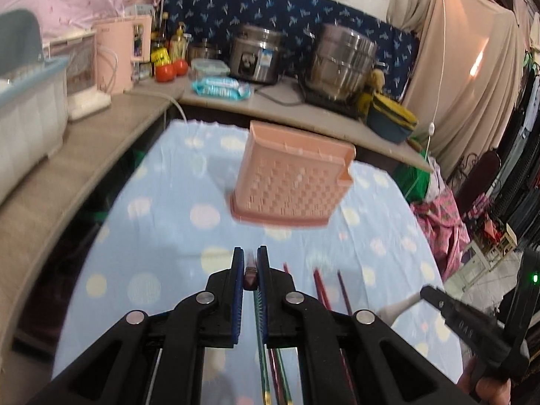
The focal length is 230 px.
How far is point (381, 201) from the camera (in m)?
0.520
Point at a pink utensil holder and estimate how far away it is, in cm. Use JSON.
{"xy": [293, 179], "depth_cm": 32.1}
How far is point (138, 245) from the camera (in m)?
0.294
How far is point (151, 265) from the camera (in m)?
0.278
